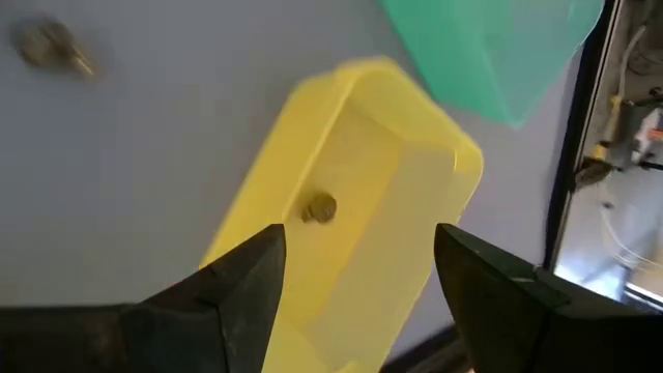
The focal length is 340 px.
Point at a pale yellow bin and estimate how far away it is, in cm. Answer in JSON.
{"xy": [367, 145], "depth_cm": 24.8}
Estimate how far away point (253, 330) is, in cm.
7.6
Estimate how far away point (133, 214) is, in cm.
17.8
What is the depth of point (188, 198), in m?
0.191
